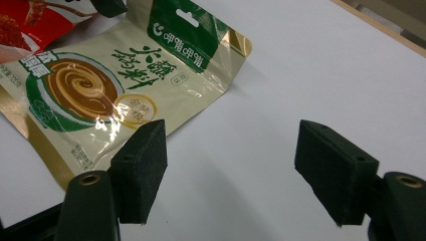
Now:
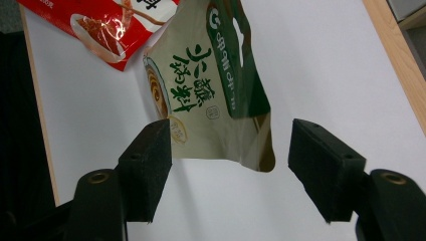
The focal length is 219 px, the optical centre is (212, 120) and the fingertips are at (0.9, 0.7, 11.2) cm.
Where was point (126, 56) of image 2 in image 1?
[39, 48]
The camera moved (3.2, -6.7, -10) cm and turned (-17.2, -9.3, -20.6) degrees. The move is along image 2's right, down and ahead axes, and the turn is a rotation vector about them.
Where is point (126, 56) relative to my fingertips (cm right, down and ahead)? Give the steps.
Match in image 1: (39, 48)
Lens distortion: small
Corrected for the turn = (39, 48) rotated by (17.2, 9.3, 20.6) degrees = (113, -81)
Shift in y = -81 - 56 = -137 px
Pixels from centre = -81 - 120 = -201 px
Depth = (focal length × move down - pixels from centre × move ahead) / shift = (219 × (-6.7) - (-201) × (-10)) / (-137) = (-1467.3 - 2010) / (-137) = -3477.3 / (-137) = 25.4 cm
Right of the camera = (x - centre x) × depth / focal length = (126 - 212) × 25.4 / 219 = -10.0 cm
Down from the camera = (y - centre y) × depth / focal length = (56 - 120) × 25.4 / 219 = -7.4 cm
Offset = (right, down, depth) - fingertips = (-10.0, -7.4, 25.4) - (0.9, 0.7, 11.2) = (-10.9, -8.1, 14.2) cm
Is that point where the fingertips would close? no
